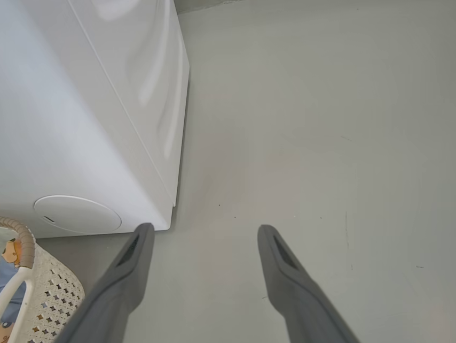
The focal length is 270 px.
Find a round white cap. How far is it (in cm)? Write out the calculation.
Position in the image: (78, 213)
Opposite edges: (34, 204), (120, 226)
Size in pixels = sqrt((120 - 34)^2 + (226 - 204)^2) = 89 px
True size: about 10.7 cm
Distance = focal length * true size / size in pixels = 270 * 10.7 / 89 = 32.5 cm
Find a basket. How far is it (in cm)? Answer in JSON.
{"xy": [26, 248], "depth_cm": 26.3}
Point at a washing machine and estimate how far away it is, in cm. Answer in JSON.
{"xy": [15, 104], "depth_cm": 19.7}
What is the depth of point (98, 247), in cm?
40.2
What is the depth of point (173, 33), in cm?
47.9
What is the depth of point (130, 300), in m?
0.082
